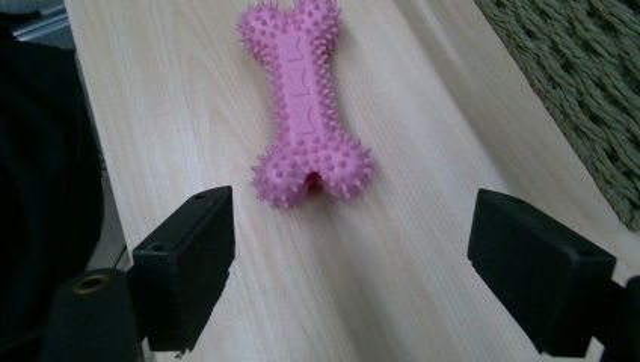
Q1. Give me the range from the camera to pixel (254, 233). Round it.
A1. 7 in.

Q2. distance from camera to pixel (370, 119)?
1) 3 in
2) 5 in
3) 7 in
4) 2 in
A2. 3)

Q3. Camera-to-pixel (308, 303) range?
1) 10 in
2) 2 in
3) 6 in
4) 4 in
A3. 3)

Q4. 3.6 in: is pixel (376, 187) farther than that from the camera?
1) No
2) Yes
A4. 2)

